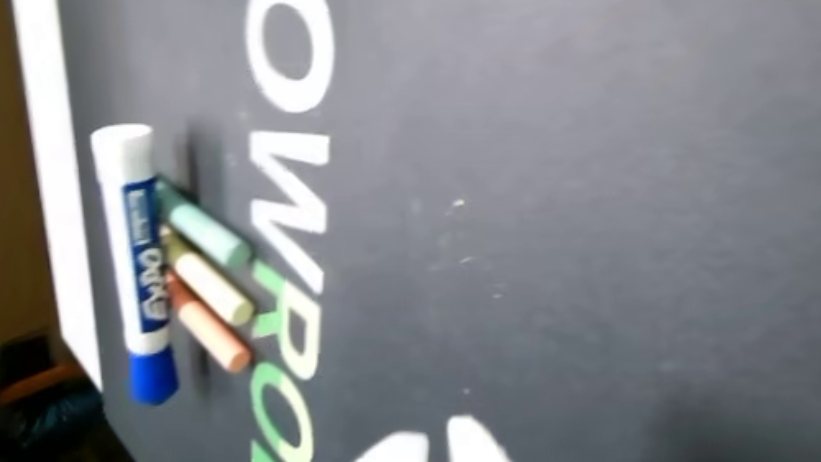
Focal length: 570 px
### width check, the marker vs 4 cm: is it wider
no

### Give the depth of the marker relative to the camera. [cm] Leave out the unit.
21.4

